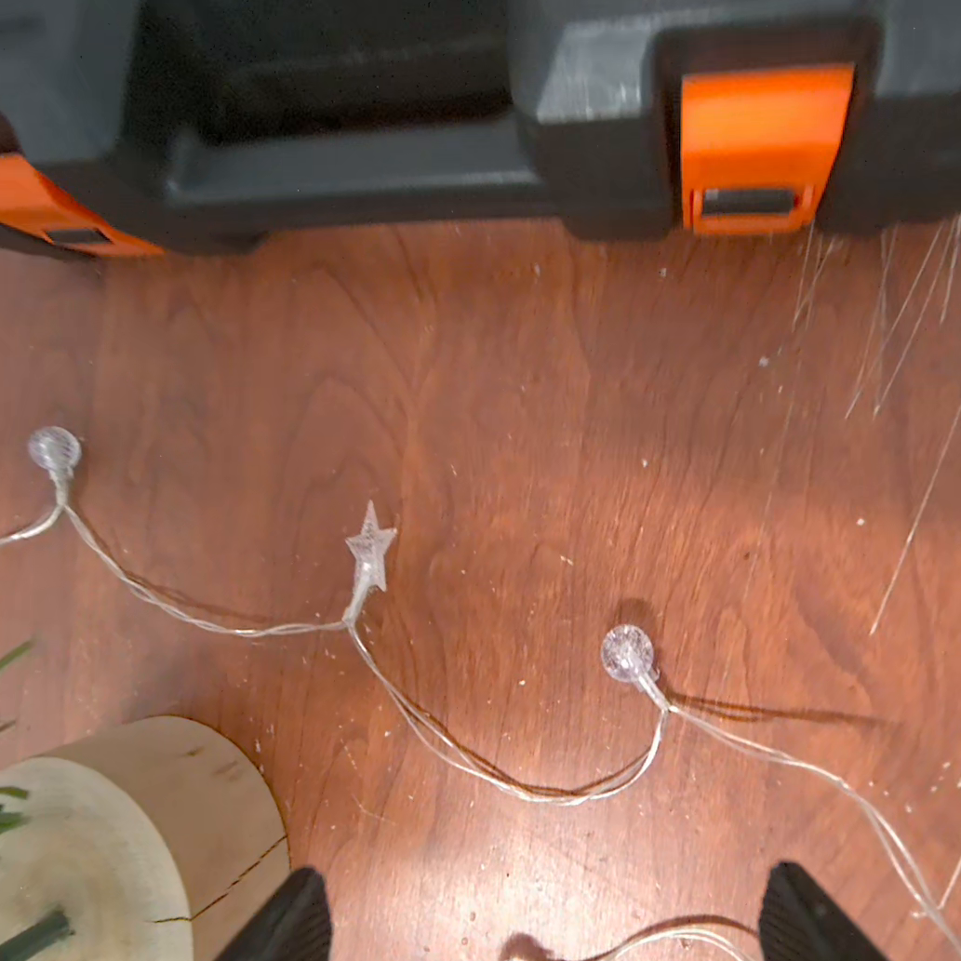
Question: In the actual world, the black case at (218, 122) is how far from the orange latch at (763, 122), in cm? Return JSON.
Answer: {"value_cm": 16.5}

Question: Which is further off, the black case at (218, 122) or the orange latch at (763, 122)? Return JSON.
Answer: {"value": "black case"}

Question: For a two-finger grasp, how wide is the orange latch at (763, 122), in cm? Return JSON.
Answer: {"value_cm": 3.3}

